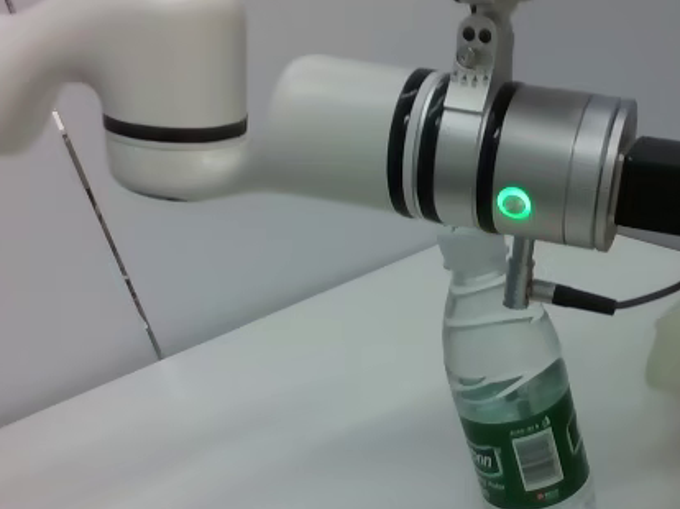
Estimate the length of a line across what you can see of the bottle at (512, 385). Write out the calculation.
Real size ≈ 5.8 cm
Edges: (453, 400), (565, 372)
Apparent size = √((565 − 453)² + (400 − 372)²) = 115 px
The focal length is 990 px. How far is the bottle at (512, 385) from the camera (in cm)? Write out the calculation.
Distance = focal length × real size ÷ apparent size = 990 × 5.8 ÷ 115 = 49.9 cm
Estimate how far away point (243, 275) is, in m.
0.963
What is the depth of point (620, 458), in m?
0.588
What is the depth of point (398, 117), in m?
0.393
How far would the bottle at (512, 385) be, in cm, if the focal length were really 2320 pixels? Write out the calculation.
Distance = focal length × real size ÷ apparent size = 2320 × 5.8 ÷ 115 = 117.0 cm
